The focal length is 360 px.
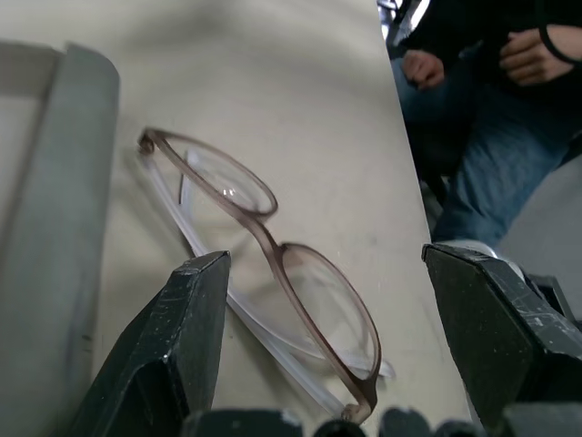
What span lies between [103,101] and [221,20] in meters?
0.137

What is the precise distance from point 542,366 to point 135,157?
15.6cm

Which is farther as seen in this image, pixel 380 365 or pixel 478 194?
pixel 478 194

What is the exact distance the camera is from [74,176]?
12.4cm

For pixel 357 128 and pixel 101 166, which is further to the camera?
pixel 357 128

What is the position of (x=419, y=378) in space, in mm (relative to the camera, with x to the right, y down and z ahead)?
(50, 62, 139)

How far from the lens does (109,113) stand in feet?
0.486

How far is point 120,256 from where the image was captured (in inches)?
5.07

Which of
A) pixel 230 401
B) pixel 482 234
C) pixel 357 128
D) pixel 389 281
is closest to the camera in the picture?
pixel 230 401

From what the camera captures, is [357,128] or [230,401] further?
[357,128]

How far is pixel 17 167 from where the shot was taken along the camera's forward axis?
123 mm

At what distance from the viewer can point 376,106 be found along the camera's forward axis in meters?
0.245

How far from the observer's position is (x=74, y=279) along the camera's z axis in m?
0.104

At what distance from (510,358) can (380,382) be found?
0.249 feet

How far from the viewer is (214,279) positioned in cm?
9.1

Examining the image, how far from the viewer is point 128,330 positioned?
0.219ft

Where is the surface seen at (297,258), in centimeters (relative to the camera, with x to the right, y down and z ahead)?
(0.3, 1.6, 15.4)

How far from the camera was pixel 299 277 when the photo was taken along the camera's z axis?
14.9cm

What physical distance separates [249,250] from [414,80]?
2.807 feet

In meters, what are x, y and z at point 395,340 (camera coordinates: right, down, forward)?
(0.042, 0.049, 0.145)

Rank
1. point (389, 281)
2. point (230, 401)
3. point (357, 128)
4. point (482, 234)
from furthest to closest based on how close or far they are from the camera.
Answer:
point (482, 234) > point (357, 128) > point (389, 281) > point (230, 401)

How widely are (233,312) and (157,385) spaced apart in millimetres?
70

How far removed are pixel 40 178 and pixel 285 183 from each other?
0.328 ft
